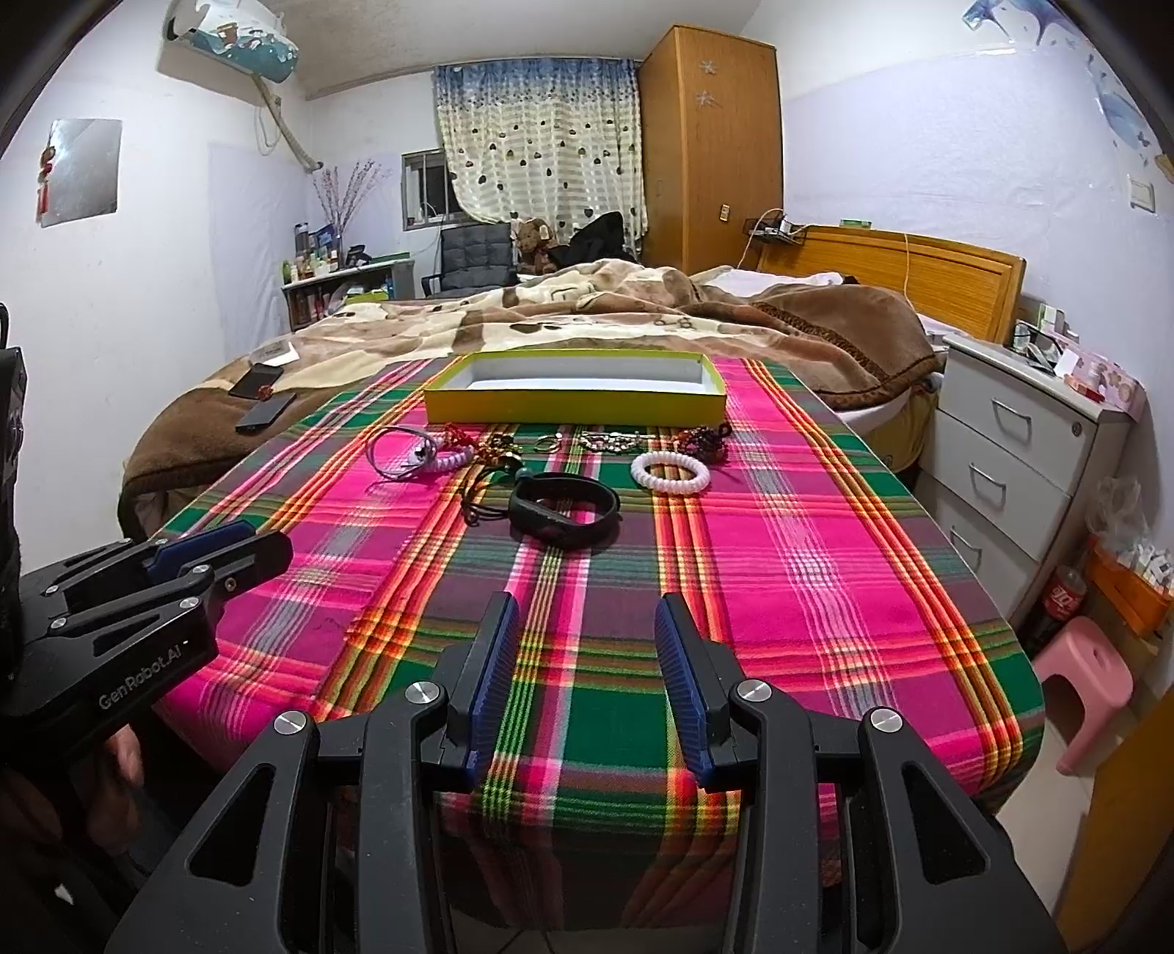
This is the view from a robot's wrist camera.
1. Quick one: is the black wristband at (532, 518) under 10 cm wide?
yep
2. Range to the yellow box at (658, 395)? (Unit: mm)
~378 mm
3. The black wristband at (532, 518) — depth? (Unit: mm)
~253 mm
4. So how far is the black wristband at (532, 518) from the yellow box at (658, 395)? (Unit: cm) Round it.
~18 cm
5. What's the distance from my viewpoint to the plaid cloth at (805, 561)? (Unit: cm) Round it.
~23 cm
